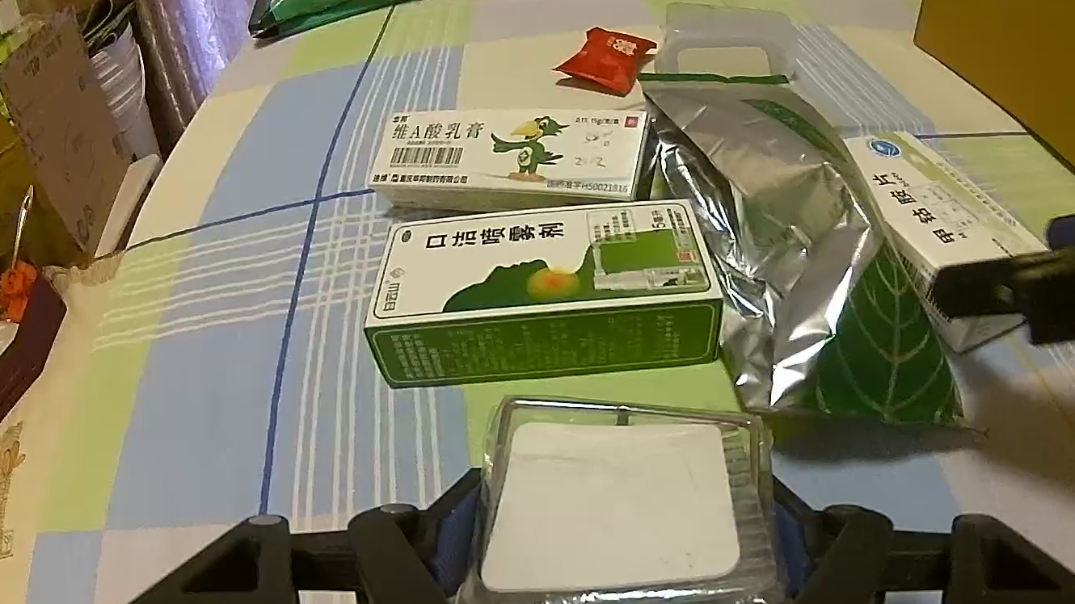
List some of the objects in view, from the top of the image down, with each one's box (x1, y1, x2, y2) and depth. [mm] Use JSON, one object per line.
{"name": "small red packet", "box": [554, 27, 656, 95], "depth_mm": 336}
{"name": "silver green foil bag", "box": [641, 75, 963, 426], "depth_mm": 173}
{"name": "green white medicine box", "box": [368, 108, 647, 212], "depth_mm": 236}
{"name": "green white medicine box", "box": [365, 201, 723, 387], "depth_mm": 188}

